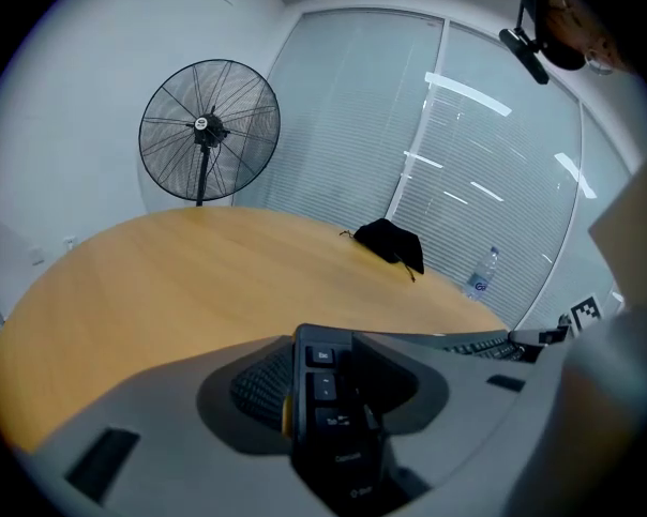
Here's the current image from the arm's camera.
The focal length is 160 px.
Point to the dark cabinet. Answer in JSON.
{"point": null}
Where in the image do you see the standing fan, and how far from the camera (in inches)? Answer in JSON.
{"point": [207, 130], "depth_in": 21.4}
